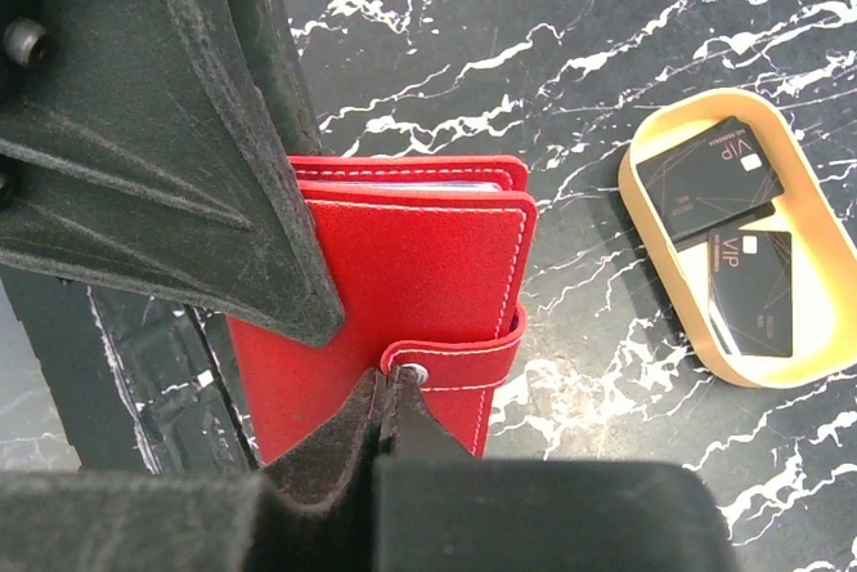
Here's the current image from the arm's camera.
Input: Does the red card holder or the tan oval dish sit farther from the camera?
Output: the tan oval dish
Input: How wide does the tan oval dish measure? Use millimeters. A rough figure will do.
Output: around 109 millimetres
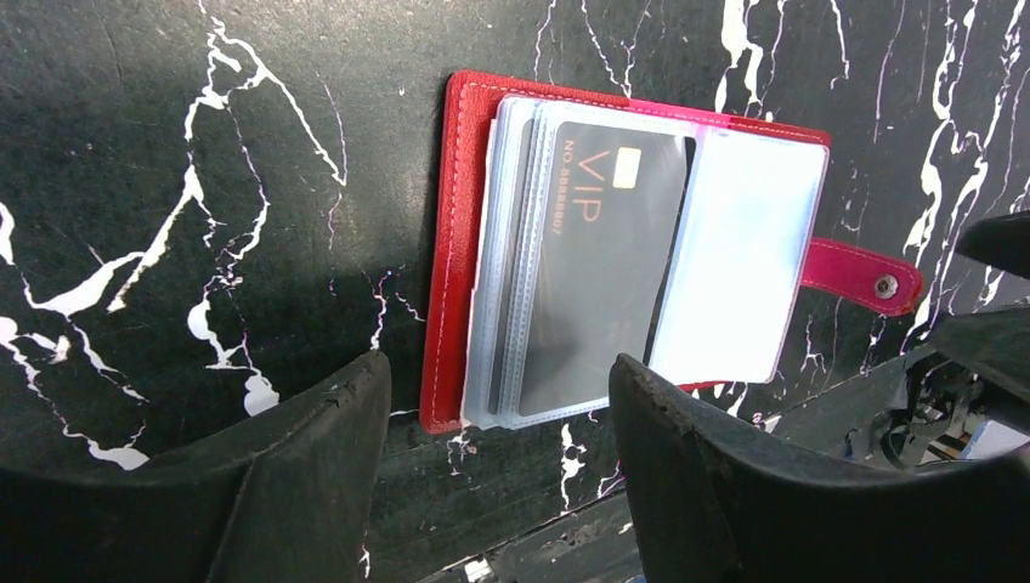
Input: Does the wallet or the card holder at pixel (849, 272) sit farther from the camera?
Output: the card holder
